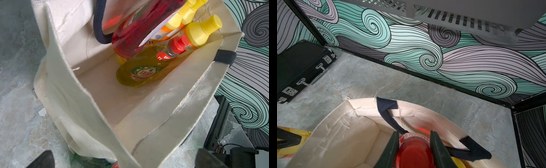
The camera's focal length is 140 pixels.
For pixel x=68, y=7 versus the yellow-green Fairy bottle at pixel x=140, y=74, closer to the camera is pixel x=68, y=7.
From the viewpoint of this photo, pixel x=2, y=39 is 11 inches away.
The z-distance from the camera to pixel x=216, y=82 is 9 inches.
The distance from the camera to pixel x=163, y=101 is 8 inches.
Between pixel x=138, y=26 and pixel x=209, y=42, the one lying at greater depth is pixel x=209, y=42.
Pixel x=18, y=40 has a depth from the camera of 11 inches.
